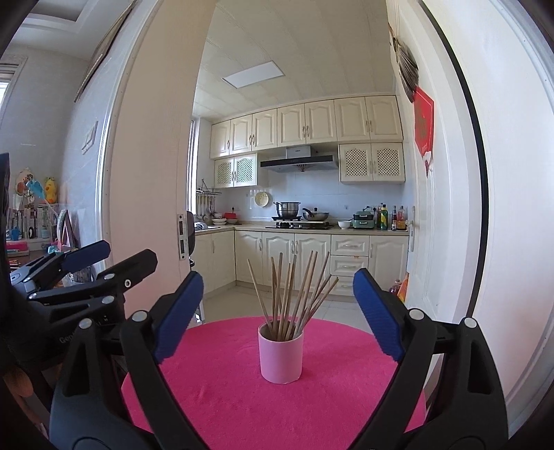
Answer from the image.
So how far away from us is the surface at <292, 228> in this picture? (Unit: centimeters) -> 233.7
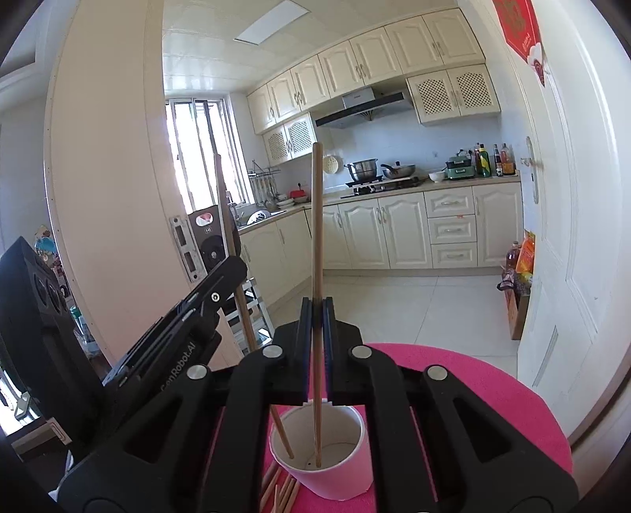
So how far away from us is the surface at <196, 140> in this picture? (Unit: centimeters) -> 224.5
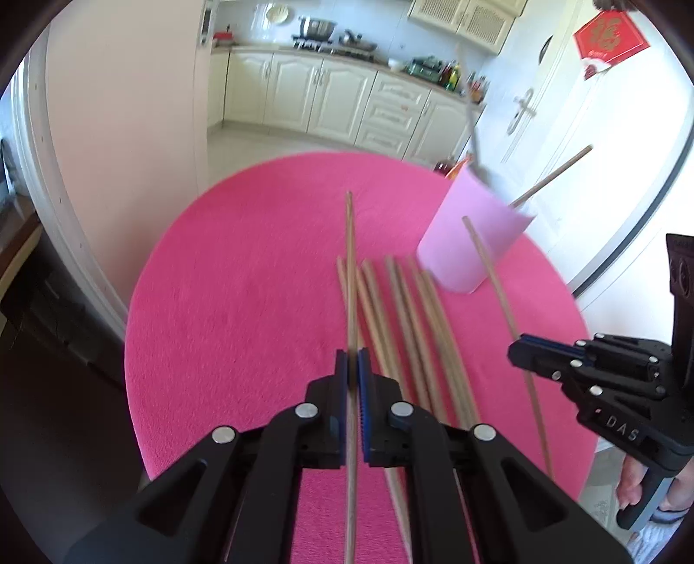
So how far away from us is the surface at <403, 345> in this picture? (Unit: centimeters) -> 19.9
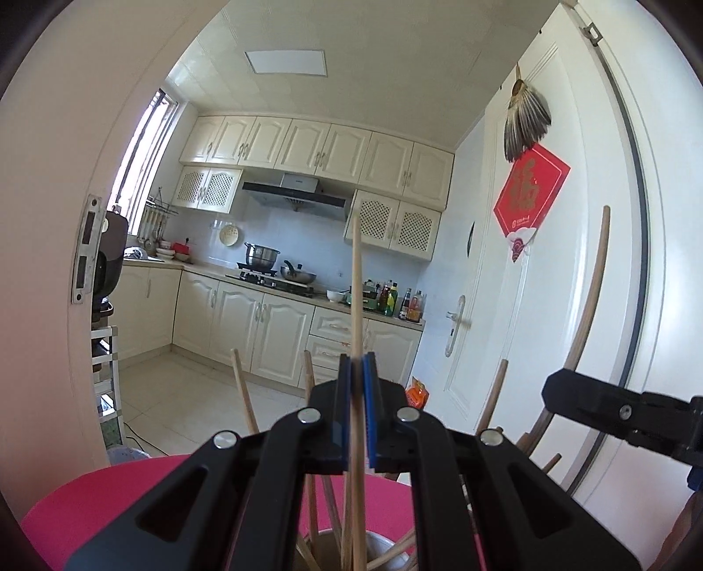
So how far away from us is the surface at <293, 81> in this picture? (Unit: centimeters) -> 151.4
